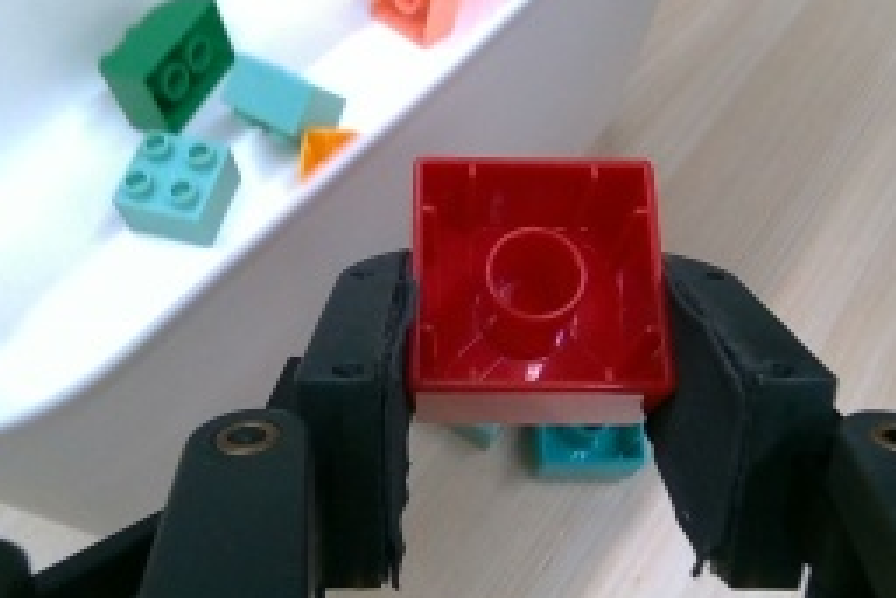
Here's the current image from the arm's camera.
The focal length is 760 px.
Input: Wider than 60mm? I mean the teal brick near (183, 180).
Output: No
